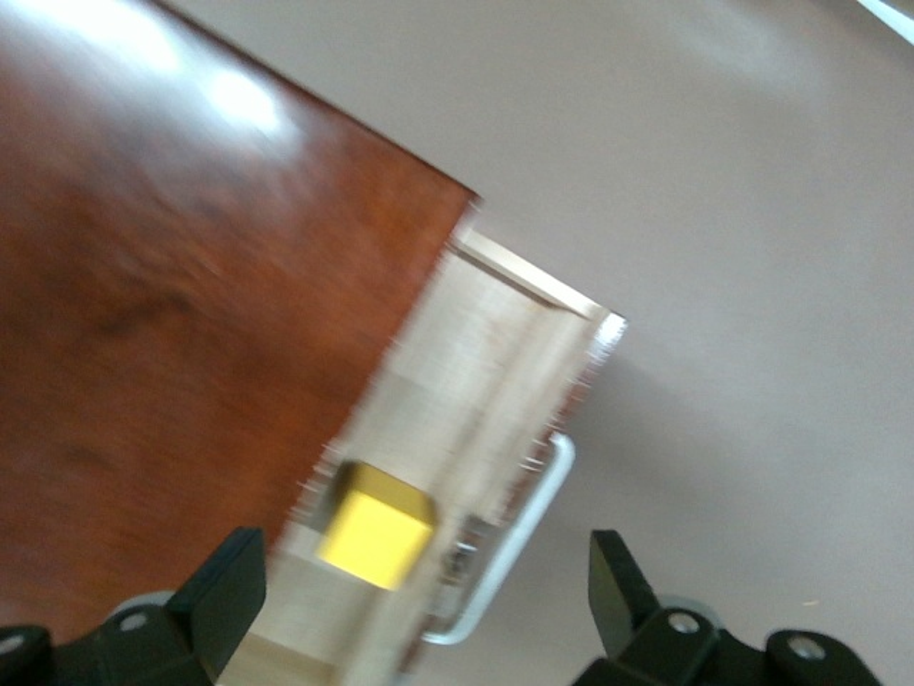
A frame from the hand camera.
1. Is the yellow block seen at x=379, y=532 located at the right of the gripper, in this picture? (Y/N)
N
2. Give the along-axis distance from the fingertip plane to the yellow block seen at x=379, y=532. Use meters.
about 0.163 meters
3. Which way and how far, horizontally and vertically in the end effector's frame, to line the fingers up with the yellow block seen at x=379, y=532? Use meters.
0.039 meters left / 0.062 meters down
